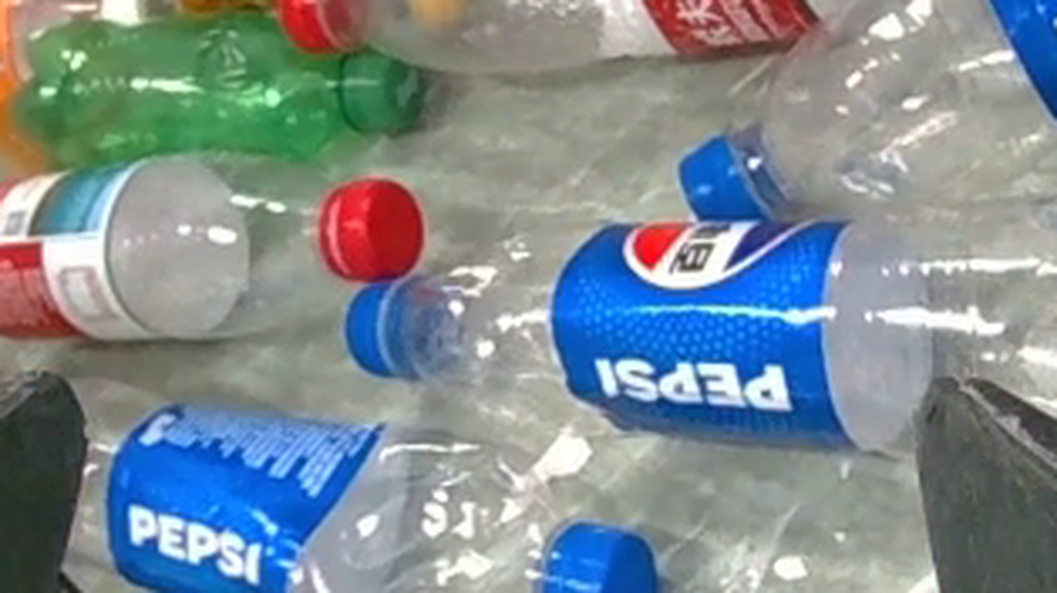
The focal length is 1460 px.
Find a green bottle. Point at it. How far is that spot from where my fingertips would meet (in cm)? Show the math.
Where the fingertips would meet: pixel (498, 407), depth: about 14.9 cm
Green bottle: pixel (166, 85), depth: about 52.1 cm
Ahead = object depth - fingertip depth = 52.1 - 14.9 = 37.2 cm
Right of the fingertips: about -13.3 cm
Down from the fingertips: about -6.7 cm
Total distance = sqrt(ahead^2 + right^2 + down^2) = sqrt(37.2^2 + (-13.3)^2 + (-6.7)^2) = 40.1 cm
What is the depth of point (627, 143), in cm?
46.6
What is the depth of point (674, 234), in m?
0.368
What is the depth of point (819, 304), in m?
0.329
